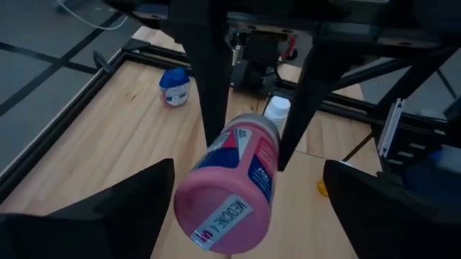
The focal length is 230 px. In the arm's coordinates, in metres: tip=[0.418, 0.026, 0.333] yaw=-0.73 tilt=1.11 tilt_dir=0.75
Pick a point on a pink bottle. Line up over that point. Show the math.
Pink bottle: pixel (225, 193)
Spot straight below the gripper: (253, 172)
Gap right in the image ≈ -0.015 m
Gap up in the image ≈ -0.020 m
Image right, in the arm's axes = (cos(yaw), sin(yaw)) = (cos(-0.73), sin(-0.73)) = (0.745, -0.667)
Image up, in the arm's axes = (-sin(yaw), cos(yaw)) = (0.667, 0.745)
Move = gap right · image right + gap up · image up = -0.015 · (0.745, -0.667) + (-0.020) · (0.667, 0.745) = (-0.025, -0.005) m
New position = tip + move = (0.418, 0.026) + (-0.025, -0.005) = (0.393, 0.021) m
Length of the move = √((-0.025)² + (-0.005)²) = 0.025 m
Lined up to begin with (within 0.02 m)? 0.025 ≥ 0.02, so no
